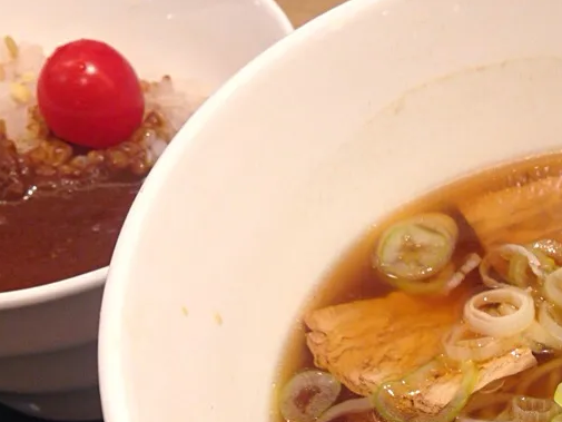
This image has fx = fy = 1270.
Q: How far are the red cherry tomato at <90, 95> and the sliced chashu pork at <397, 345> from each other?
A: approx. 11 cm
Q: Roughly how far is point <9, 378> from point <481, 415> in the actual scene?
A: approx. 11 cm
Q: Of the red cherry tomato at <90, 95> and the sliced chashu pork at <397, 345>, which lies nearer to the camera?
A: the sliced chashu pork
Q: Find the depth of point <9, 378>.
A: approx. 28 cm
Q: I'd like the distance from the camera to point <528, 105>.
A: approx. 29 cm
